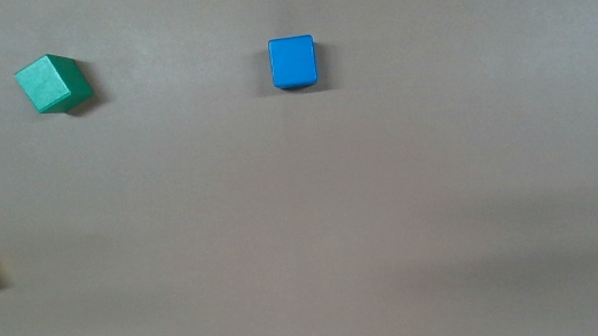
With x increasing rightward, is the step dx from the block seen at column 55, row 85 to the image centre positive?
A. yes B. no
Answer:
A
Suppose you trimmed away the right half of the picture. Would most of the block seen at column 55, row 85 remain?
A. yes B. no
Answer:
A
